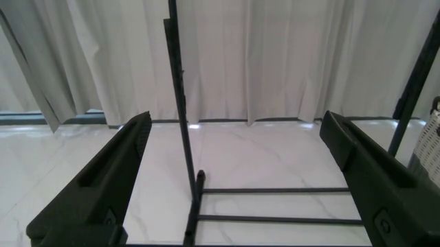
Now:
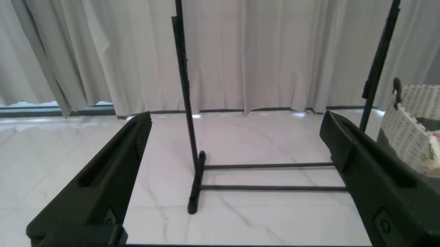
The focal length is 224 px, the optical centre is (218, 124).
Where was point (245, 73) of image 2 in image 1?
[249, 80]
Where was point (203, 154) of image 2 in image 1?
[202, 174]
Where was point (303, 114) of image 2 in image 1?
[312, 126]
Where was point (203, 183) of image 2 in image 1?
[201, 212]
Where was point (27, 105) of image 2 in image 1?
[10, 112]
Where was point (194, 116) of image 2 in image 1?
[191, 126]
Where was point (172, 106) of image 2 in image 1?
[169, 114]
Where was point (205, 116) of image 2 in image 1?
[205, 126]
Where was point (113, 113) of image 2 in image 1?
[104, 122]
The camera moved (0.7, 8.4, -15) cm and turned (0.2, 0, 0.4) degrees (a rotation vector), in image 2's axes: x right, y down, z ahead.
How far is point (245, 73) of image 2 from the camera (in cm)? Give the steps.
Same point in image 1: (249, 80)
Lens distortion: small
Without the rotation = (249, 80) rotated by (-0.2, 0, -0.4) degrees = (249, 81)
Shift in y = 81 - 73 = 8 px, too small to triangulate
Depth by eye ≈ 158.3 cm
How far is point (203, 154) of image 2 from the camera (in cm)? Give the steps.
Same point in image 1: (202, 174)
Lens distortion: small
Without the rotation = (202, 174) rotated by (-0.2, 0, -0.4) degrees = (202, 175)
Shift in y = 175 - 154 = 21 px
Pixels from centre = 175 - 124 = 51 px
Depth = (focal length * move down - pixels from centre * move ahead) / shift = (224 * 8.4 - 51 * (-15)) / 21 = (1881.6 - (-765)) / 21 = 2646.6 / 21 = 126.0 cm
